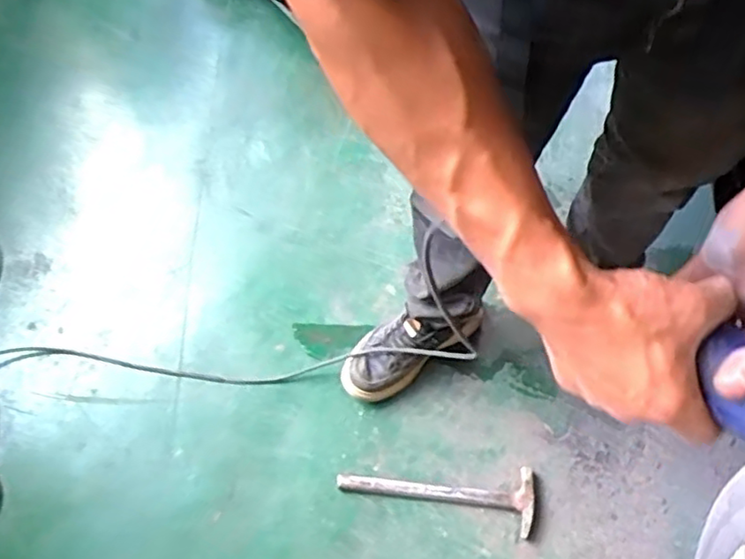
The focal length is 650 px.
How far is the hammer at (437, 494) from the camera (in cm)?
100.3
